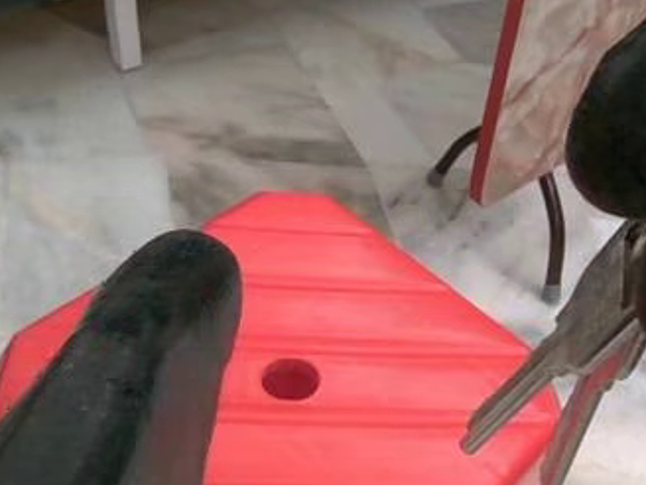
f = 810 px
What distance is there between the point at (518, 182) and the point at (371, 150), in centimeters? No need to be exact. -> It's about 40 cm.
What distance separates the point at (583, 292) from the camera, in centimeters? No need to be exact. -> Close to 11 cm.
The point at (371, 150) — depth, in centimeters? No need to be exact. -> It's 127 cm away.
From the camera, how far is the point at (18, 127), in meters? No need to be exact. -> I'd say 1.21 m.
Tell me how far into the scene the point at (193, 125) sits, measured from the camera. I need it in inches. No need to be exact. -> About 50 in.
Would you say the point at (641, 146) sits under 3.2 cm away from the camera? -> No.
